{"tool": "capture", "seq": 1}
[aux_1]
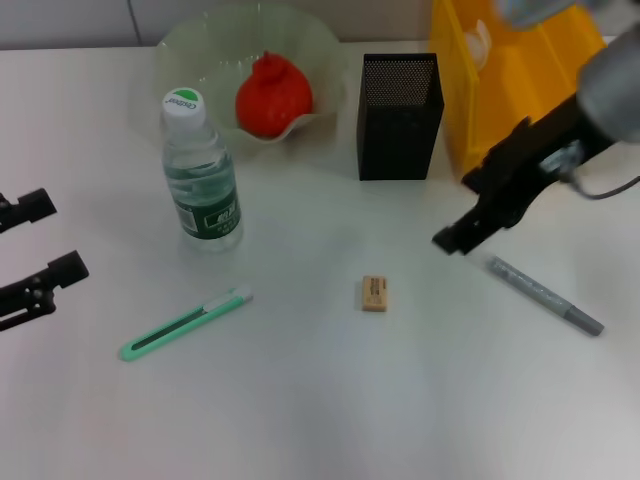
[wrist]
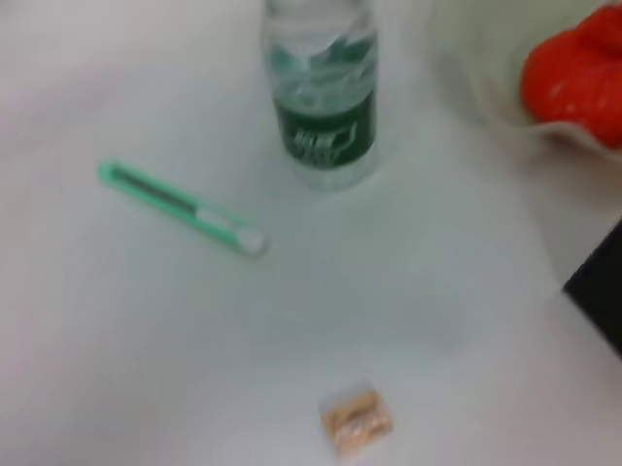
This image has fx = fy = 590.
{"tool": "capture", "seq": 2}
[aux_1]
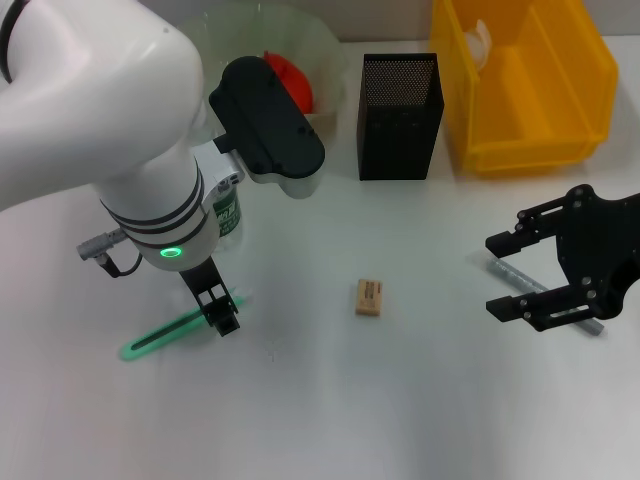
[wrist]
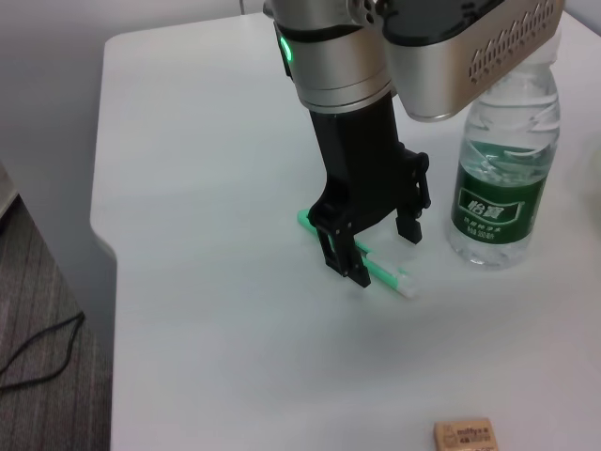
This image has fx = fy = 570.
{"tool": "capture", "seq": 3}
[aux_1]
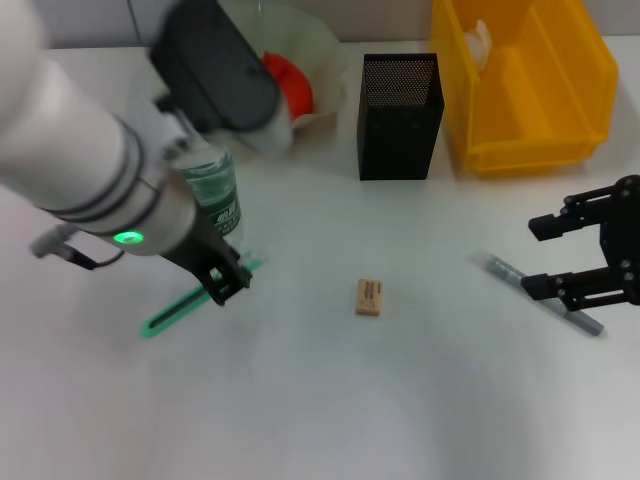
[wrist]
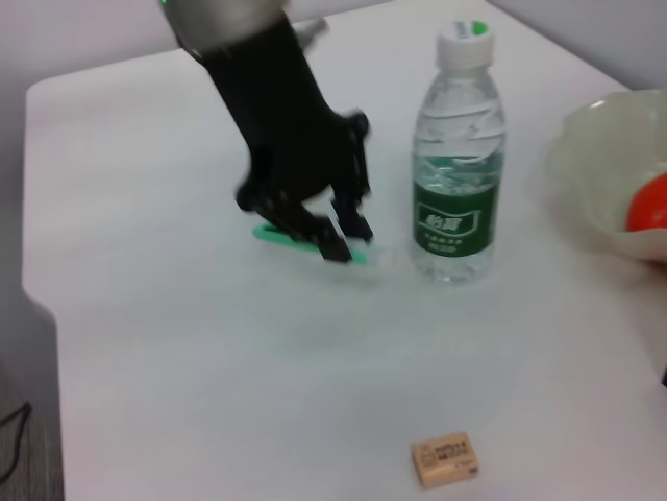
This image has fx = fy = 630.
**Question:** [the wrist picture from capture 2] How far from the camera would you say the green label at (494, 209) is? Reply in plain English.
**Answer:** Roughly 39.1 cm.

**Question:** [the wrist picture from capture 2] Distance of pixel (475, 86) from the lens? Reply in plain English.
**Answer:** 25.5 cm or so.

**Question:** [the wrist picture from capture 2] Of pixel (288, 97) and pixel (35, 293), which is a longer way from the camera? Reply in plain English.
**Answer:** Pixel (35, 293) is further.

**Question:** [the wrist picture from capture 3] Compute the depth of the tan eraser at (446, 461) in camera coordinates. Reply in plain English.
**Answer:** Looks like 34.4 cm.

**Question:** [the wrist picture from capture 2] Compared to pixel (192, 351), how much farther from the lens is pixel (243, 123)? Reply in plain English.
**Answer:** 21.3 cm behind.

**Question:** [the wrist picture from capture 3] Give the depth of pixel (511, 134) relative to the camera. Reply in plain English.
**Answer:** That's 61.2 cm.

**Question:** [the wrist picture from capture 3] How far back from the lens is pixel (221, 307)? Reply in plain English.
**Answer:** 46.2 cm from the camera.

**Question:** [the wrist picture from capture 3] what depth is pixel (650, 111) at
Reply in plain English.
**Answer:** 53.5 cm, roughly.

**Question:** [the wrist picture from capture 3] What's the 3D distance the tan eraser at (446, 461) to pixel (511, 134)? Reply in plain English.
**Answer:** About 36.8 cm.

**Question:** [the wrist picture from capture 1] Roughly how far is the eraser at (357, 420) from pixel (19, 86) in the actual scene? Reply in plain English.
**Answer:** About 34.7 cm.

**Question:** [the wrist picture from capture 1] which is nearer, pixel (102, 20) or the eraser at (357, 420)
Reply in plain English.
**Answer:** the eraser at (357, 420)

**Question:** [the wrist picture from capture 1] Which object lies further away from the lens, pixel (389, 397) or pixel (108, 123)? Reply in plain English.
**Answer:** Pixel (108, 123) lies farther out.

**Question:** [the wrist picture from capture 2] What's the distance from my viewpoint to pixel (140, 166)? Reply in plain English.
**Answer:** Maybe 55.7 cm.

